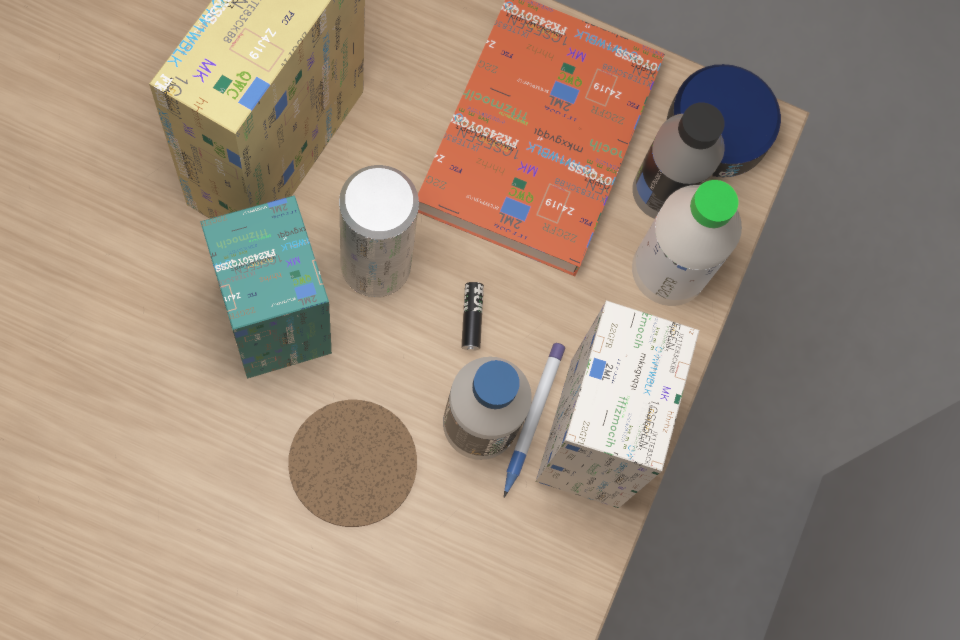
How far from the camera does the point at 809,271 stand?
2.050 m

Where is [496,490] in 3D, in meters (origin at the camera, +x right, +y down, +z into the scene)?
(0.012, 0.124, 0.988)

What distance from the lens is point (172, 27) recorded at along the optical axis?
1.072 m

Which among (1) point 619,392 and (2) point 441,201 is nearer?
(1) point 619,392

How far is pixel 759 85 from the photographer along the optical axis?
1.065 m

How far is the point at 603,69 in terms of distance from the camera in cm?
107.0

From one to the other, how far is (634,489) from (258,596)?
0.273 m

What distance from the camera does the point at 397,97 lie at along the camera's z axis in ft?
3.517

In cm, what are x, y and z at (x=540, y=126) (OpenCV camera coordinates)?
(4.7, -15.0, 105.0)

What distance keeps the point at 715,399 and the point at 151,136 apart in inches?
44.75

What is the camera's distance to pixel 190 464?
0.973 m

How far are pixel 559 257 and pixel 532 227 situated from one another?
0.031 meters

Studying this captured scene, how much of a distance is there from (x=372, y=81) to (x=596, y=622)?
1.477ft

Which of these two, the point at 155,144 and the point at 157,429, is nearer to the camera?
the point at 157,429

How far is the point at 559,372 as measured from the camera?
1.018m

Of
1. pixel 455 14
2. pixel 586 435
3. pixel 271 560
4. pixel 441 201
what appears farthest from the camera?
pixel 455 14

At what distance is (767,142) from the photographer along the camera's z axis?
1.051 meters
